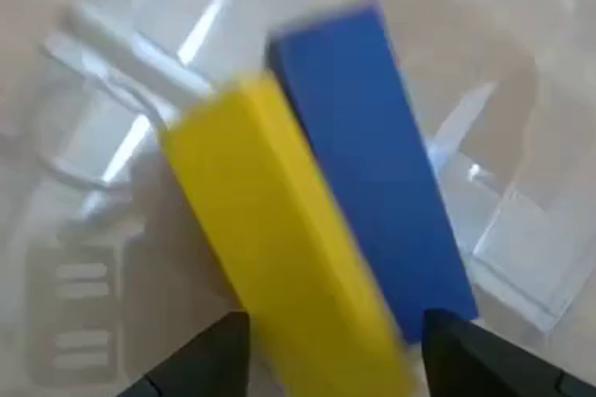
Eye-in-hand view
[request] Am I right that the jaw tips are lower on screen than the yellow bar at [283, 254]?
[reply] Yes
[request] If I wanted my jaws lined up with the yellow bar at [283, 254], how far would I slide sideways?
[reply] Left by 1.1 cm
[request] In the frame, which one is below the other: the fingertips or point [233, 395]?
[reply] Point [233, 395]
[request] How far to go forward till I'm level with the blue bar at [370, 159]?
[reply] 0.9 cm
